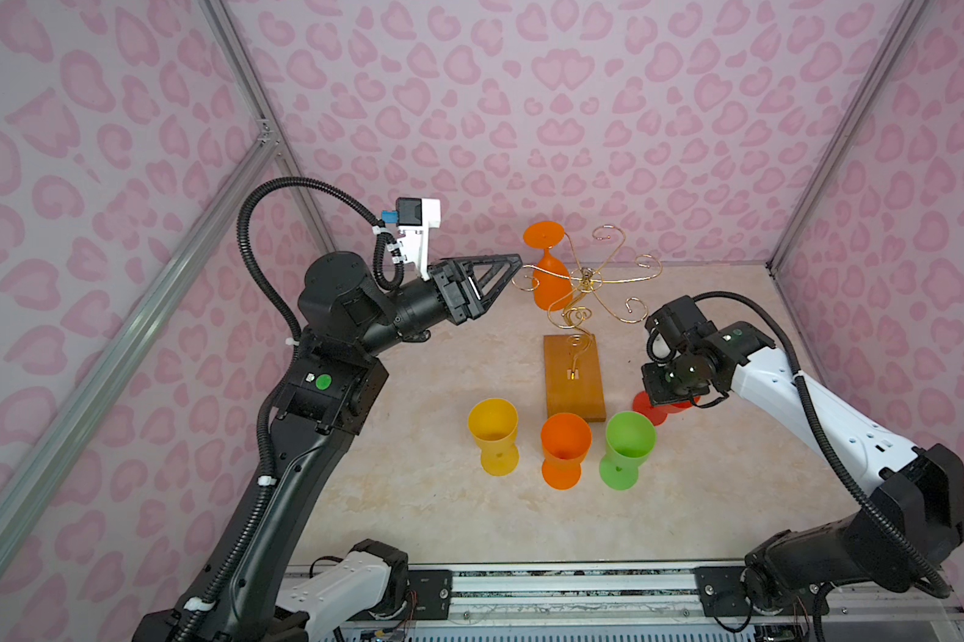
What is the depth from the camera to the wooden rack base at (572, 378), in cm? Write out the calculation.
Real size ~ 12.2 cm
Opposite edges: (545, 380), (600, 377)
Size in pixels = sqrt((600 - 545)**2 + (380 - 377)**2) = 55 px
Focal length ~ 460 px
Depth = focal length * real size / size in pixels = 460 * 12.2 / 55 = 102.0 cm
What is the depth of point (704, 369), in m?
0.572
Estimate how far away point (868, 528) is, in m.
0.440
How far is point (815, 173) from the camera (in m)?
1.046
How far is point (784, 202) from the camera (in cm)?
111.5
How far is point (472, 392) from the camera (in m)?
0.997
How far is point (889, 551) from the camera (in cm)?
42.6
